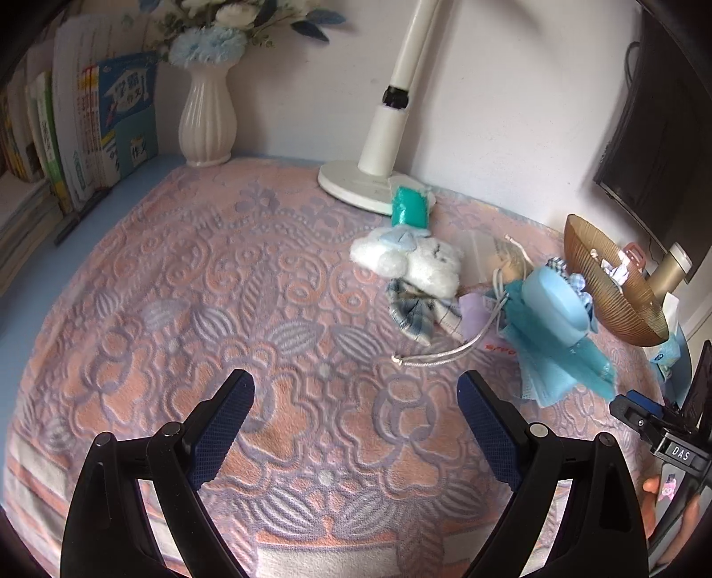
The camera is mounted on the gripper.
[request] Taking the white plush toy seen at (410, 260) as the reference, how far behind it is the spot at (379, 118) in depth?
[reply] 9.7 centimetres
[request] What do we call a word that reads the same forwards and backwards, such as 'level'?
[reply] A palindrome
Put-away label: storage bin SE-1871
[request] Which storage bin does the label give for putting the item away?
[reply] The label gives storage bin SE-1871.
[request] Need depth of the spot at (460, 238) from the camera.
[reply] 28.0 centimetres
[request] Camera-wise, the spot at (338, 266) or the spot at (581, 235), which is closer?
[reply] The spot at (338, 266)
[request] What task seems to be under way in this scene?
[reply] Sorting or tidying small items
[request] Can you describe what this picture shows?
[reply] A gripper's two dark jaws reach over a table with a patterned pink and grey cloth, where a pile of small items sits near a woven-looking bowl, a white stand, a vase of flowers and some books.
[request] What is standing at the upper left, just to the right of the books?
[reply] It is a white ribbed vase holding flowers.
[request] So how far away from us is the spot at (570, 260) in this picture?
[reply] 29.4 centimetres
